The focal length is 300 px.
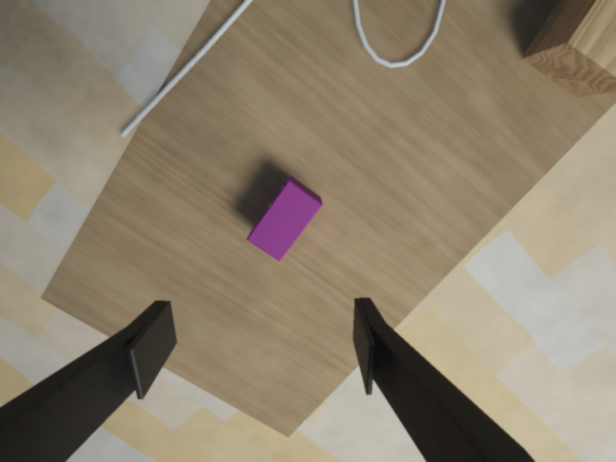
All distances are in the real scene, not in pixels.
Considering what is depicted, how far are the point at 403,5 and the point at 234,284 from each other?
24.4 cm

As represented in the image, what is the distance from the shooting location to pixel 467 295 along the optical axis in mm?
271

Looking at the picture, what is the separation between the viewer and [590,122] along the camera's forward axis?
228mm

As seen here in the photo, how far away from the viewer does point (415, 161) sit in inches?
9.28

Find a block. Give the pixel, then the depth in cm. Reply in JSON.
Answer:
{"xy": [285, 218], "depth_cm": 21.7}

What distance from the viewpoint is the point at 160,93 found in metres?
0.217

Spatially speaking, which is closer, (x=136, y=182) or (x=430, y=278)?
(x=136, y=182)

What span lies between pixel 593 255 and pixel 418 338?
163 millimetres

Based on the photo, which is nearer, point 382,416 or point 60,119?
point 60,119

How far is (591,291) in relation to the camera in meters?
0.270

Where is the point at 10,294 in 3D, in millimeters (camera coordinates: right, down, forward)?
(-261, 55, 267)

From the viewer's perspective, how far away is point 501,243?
25.7cm

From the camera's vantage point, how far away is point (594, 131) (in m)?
0.231

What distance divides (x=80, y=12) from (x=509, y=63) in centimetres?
29.8

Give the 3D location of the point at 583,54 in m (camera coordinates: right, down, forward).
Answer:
(0.162, -0.104, 0.180)

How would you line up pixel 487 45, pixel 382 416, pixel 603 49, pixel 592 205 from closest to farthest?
pixel 603 49 < pixel 487 45 < pixel 592 205 < pixel 382 416

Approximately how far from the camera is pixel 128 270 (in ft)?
0.856

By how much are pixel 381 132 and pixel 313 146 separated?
52 millimetres
